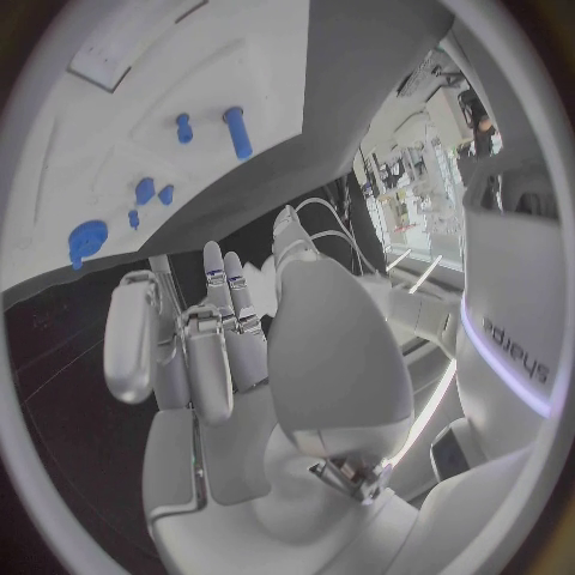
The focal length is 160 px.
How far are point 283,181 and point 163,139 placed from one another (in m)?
0.340

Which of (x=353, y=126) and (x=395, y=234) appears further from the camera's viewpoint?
(x=395, y=234)

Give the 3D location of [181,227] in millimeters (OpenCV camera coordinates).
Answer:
(-243, -116, 335)

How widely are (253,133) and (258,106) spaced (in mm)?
43

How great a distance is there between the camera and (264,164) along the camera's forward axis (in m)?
0.273

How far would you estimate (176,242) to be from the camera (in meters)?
0.407

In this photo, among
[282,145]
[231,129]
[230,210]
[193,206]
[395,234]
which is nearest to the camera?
[231,129]

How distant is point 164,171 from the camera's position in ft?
0.465

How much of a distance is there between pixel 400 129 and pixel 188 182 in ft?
10.189

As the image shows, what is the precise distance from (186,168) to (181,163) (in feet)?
0.045

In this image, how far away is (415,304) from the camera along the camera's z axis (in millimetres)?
336

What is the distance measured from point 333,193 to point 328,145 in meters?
0.465

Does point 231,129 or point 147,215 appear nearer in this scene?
point 231,129

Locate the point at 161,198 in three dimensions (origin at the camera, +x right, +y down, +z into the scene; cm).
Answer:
(-16.2, -9.5, 16.8)

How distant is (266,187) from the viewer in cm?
39.4

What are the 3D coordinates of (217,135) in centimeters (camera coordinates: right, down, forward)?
(-7.3, -13.6, 14.3)

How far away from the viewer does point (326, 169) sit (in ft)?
1.444

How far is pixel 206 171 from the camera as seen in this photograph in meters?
0.199

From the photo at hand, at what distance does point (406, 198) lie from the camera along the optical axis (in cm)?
272.5

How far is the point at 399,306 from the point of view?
14.51 inches

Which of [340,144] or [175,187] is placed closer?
[175,187]

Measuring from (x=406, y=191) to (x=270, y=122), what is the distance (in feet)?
12.905

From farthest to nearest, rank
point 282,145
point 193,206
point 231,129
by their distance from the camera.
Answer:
point 193,206
point 282,145
point 231,129
